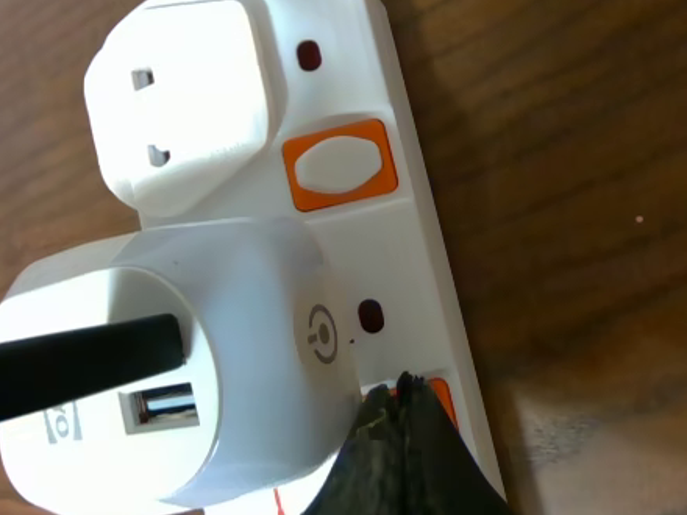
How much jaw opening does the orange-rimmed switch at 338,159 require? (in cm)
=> 2.2
